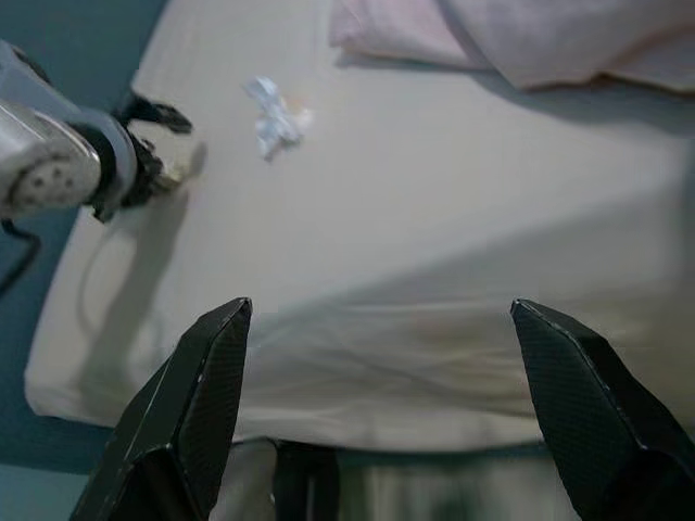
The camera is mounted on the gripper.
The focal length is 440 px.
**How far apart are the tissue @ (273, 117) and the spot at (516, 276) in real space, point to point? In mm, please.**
That's roughly 223 millimetres.

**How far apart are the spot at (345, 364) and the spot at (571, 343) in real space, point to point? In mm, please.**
That's roughly 183 millimetres.

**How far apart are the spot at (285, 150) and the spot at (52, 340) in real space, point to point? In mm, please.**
That's roughly 299 millimetres.

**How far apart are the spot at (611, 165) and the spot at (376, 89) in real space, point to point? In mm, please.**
That's roughly 158 millimetres.

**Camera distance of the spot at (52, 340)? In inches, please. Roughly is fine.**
Somewhere near 16 inches.

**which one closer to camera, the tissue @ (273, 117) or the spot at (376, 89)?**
The nearer one is the spot at (376, 89).

